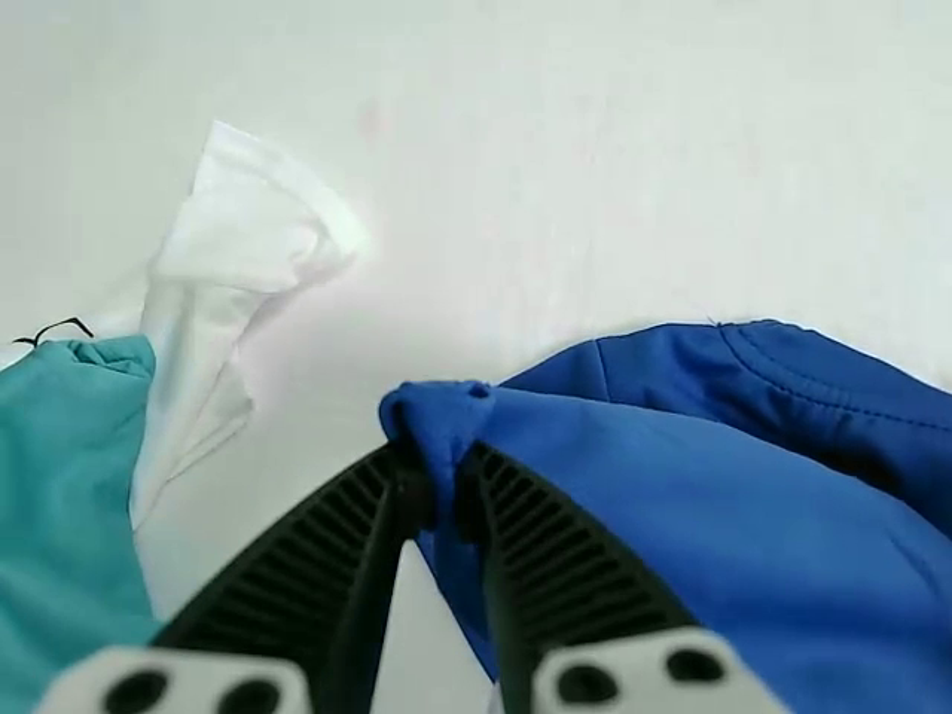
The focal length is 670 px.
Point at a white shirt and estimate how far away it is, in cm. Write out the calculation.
Location: (240, 284)
Endpoints: (135, 531), (299, 163)
Apparent span = √((299 - 135)² + (531 - 163)²) = 403 px
True span ≈ 18.7 cm
Distance from the camera = focal length · true span / apparent span = 670 · 18.7 / 403 = 31.1 cm
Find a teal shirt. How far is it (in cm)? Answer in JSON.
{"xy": [60, 493], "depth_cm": 28.2}
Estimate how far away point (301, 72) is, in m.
0.371
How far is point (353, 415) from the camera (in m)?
0.289
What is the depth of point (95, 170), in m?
0.378
